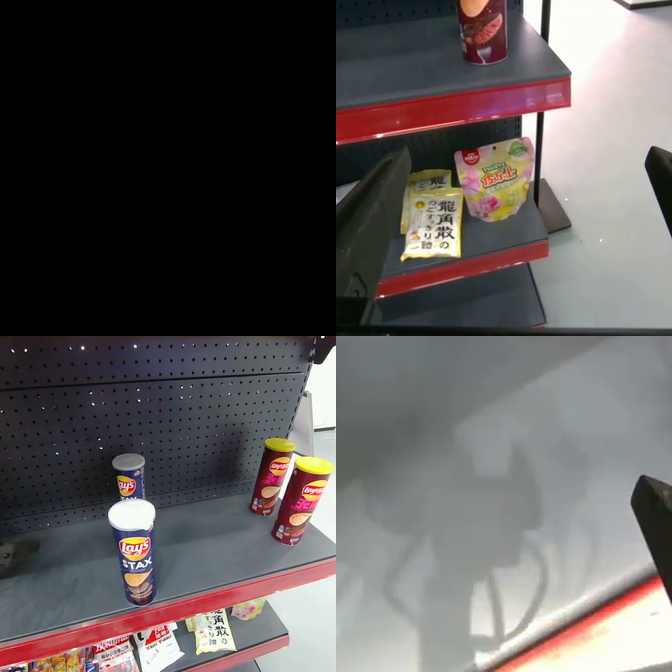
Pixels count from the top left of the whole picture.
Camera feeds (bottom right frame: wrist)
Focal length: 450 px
Input: How far is the point at column 431, row 659 from where the picture was taken? [inches] No need to be exact. Reply in plain English.
Output: It's roughly 10 inches from the lens.
Input: So how far away from us is the point at column 549, row 435 in this picture? [inches] No need to be exact. Reply in plain English.
Output: Somewhere near 12 inches.
Input: Determine the distance from the point at column 490, row 401 to the point at column 549, row 435. [inches] No need to be exact. Reply in plain English.
Output: I get 2 inches.
Input: what depth is the point at column 627, row 575 at
[inches] No need to be exact. Reply in plain English.
Output: About 11 inches.
Input: How far does the point at column 395, row 595 lie from the point of view of this shot? [inches] No need to be exact. Reply in plain English.
Output: 11 inches or so.
